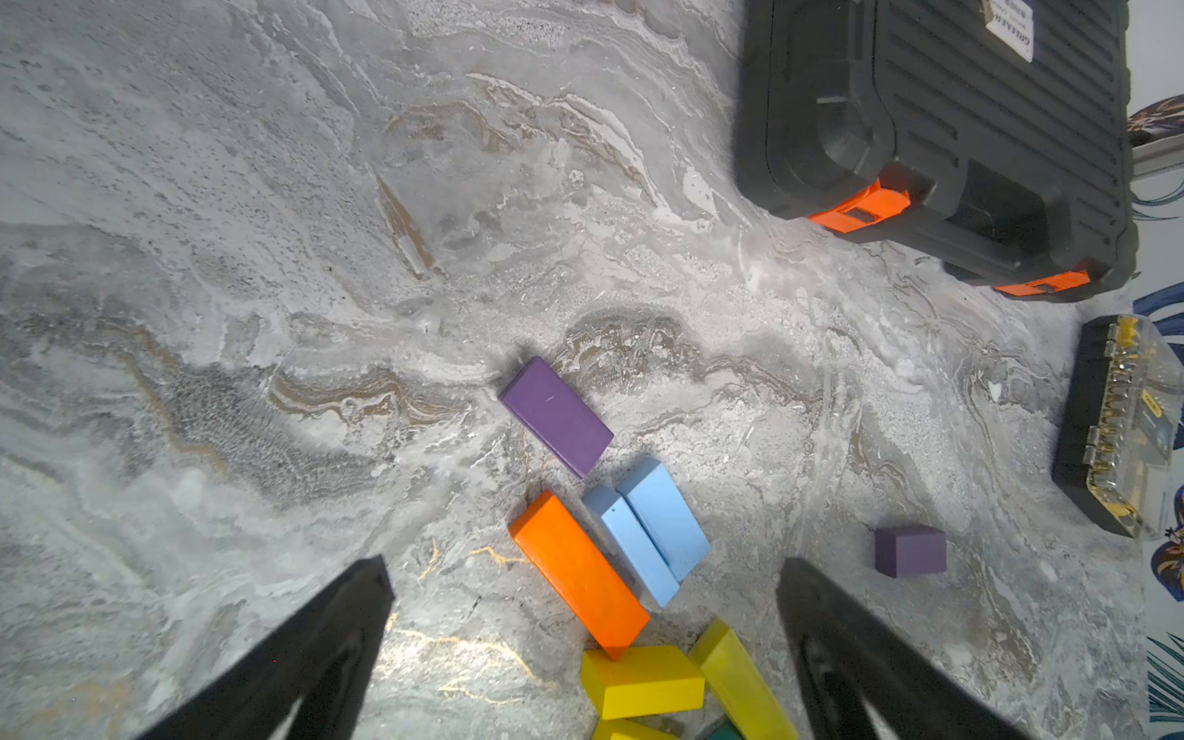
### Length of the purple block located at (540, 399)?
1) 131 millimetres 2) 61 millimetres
2)

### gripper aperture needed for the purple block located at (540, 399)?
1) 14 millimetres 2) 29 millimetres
2)

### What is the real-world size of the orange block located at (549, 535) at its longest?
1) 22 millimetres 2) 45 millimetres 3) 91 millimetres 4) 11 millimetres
3)

